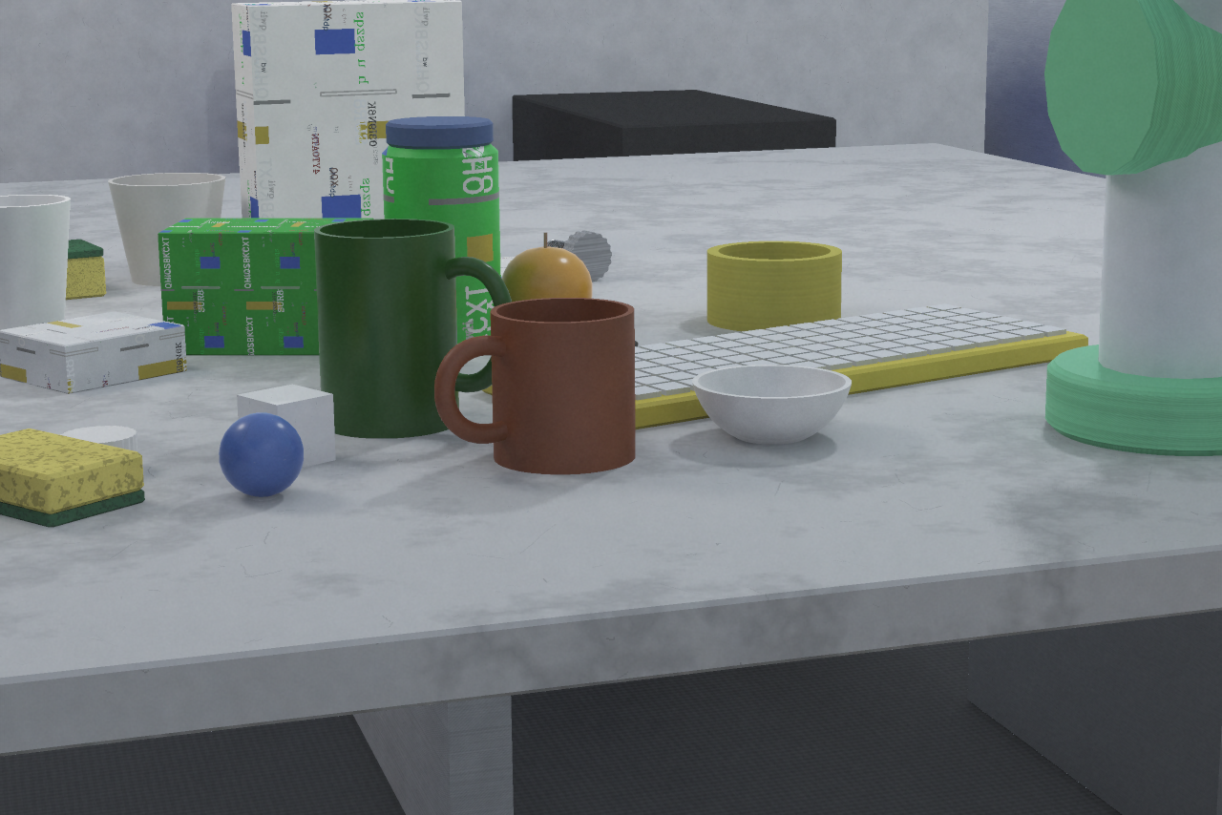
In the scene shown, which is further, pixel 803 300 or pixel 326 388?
pixel 803 300

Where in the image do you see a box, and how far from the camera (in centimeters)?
(242, 284), 130.9 centimeters

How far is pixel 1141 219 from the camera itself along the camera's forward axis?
1054 mm

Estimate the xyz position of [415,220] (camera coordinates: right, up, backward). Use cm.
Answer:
(-10.7, 10.2, -114.2)

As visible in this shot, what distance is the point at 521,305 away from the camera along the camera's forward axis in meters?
1.066

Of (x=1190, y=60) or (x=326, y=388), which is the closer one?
(x=1190, y=60)

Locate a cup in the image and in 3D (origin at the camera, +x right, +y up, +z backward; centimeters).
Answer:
[159,213], at (-33.8, 14.5, -155.9)

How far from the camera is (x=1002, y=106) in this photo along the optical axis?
9.959 feet

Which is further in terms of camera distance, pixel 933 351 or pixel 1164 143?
pixel 933 351

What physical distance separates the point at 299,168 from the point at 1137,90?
758 mm

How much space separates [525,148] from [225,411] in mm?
3096

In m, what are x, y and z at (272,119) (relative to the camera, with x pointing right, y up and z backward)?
(-0.256, 0.218, -1.574)

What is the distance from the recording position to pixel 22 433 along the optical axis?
1.013m

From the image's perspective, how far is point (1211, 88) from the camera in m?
1.013

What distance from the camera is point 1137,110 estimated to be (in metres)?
1.017

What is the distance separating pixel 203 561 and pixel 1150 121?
0.495 m

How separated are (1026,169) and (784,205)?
16.02 inches

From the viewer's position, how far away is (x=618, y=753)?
3.104 m

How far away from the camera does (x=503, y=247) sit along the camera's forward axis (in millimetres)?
1758
